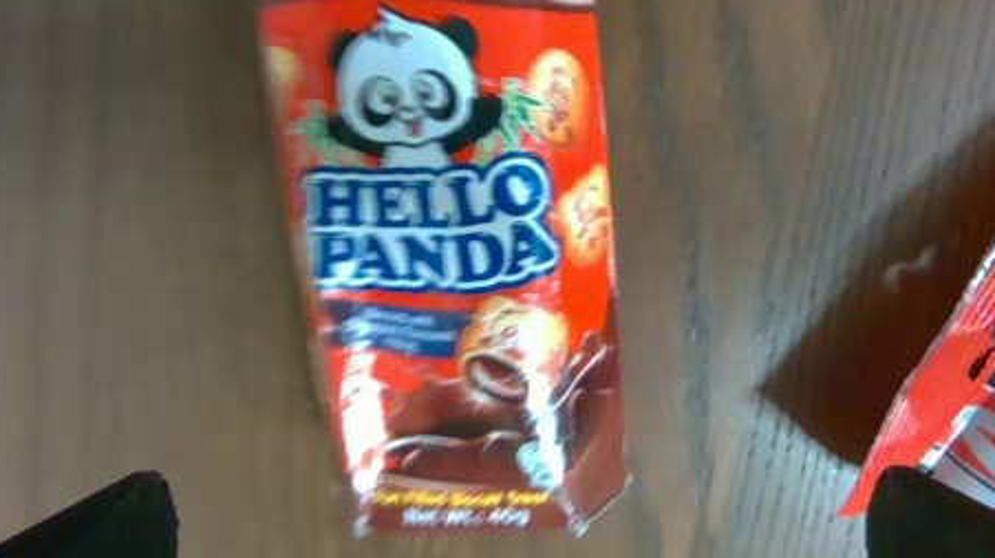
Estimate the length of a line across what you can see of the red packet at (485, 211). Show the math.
Physical size ≈ 7.0 cm
Opposite edges: (292, 237), (607, 196)
Size in pixels = √((607 − 292)² + (237 − 196)²) = 318 px
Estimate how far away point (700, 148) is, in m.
0.180
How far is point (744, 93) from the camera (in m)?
0.175
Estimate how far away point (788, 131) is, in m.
0.177
